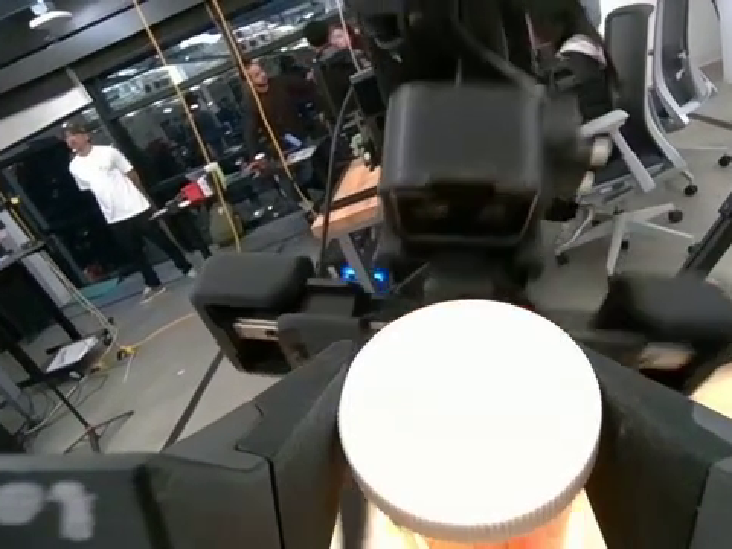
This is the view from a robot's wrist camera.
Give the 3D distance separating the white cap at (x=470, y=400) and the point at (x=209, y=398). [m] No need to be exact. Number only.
3.0
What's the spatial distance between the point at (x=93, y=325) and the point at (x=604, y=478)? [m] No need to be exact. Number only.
5.2
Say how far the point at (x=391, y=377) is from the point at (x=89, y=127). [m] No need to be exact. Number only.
5.4
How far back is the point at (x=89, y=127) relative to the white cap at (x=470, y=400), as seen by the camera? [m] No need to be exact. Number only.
4.6
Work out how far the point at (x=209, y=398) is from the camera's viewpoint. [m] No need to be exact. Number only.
2.9
